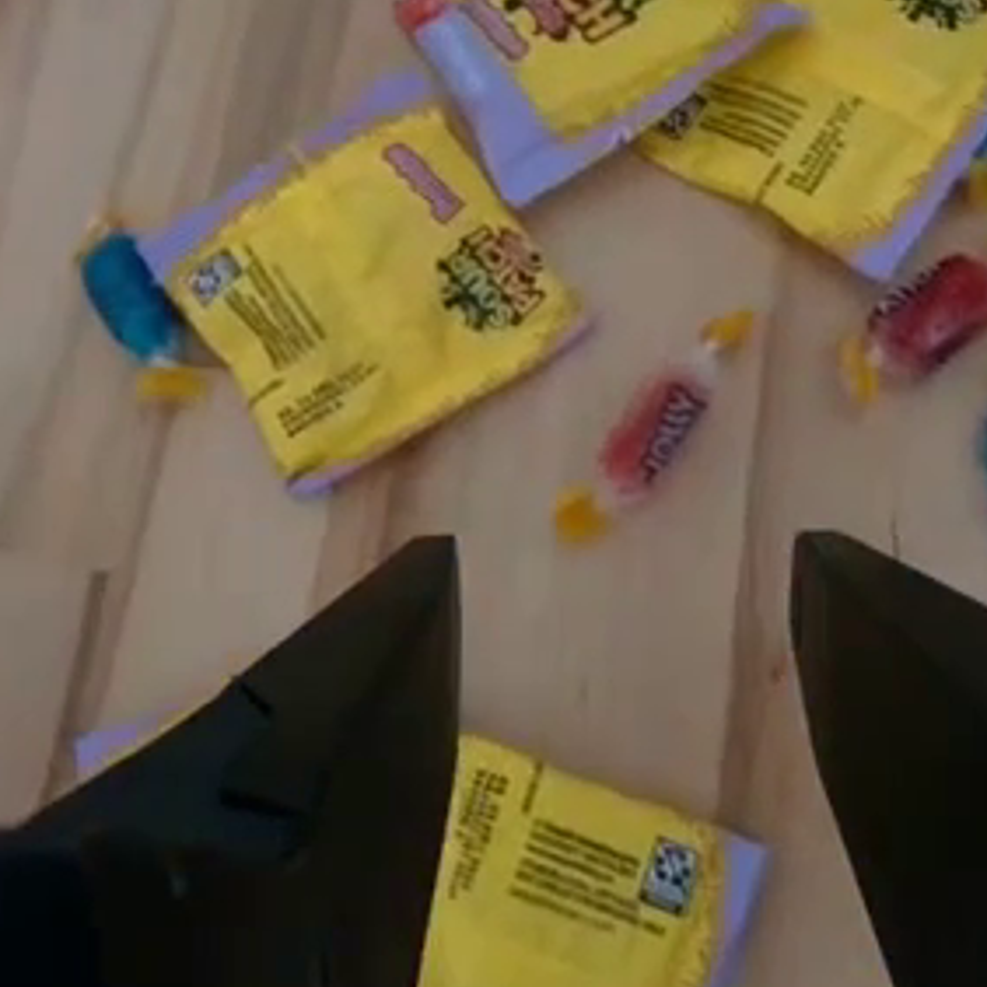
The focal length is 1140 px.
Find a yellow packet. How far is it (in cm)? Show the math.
Position in the image: (355, 278)
Opposite edges: (233, 372), (497, 200)
Size in the image = √((497 − 233)² + (372 − 200)²) = 315 px
Physical size ≈ 7.2 cm
Depth = focal length × physical size ÷ size in the image = 1140 × 7.2 ÷ 315 = 26.1 cm
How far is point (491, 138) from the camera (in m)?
0.261
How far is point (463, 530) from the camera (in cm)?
25.2
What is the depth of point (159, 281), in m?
0.266
